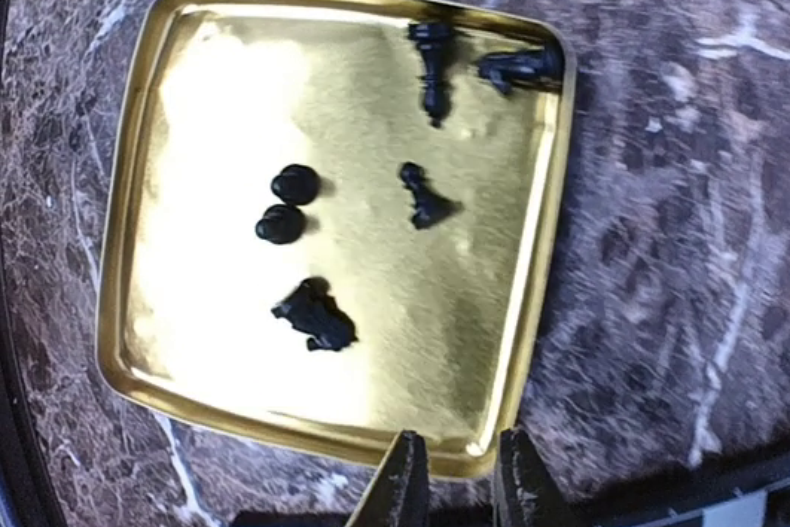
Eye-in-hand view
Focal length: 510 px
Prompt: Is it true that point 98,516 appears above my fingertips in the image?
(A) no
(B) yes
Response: A

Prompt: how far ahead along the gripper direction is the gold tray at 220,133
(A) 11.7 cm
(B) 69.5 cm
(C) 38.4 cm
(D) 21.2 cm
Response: A

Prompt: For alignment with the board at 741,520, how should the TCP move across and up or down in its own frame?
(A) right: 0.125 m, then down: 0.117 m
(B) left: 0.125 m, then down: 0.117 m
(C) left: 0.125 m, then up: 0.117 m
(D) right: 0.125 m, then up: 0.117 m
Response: A

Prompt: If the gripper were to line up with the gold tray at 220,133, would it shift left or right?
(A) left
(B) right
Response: A

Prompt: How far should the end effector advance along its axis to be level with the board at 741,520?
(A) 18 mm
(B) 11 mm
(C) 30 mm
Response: C

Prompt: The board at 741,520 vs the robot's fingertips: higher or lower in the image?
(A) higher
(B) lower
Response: B

